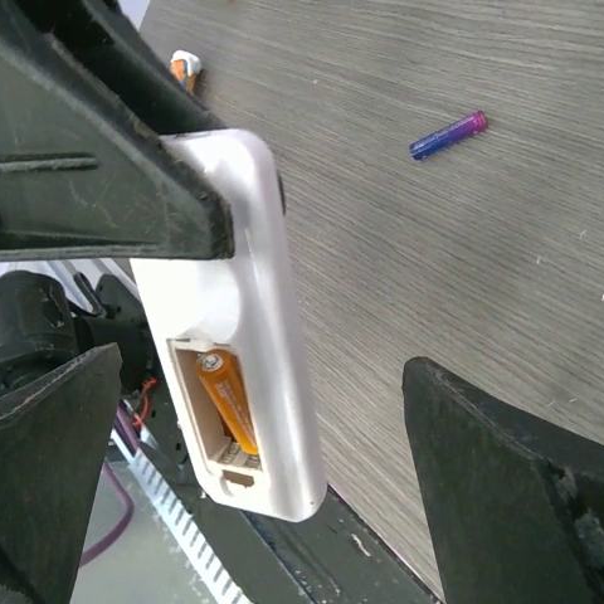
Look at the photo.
To bring the tool in line with the orange battery seen at x=217, y=364, nudge it left.
Horizontally, the dark blue-purple battery seen at x=472, y=125 is offset from the gripper to the right.
Counting only the direction the gripper points, the dark blue-purple battery seen at x=472, y=125 is ahead of the jaw tips by 18 centimetres.
The orange battery seen at x=217, y=364 has a depth from the camera of 16 centimetres.
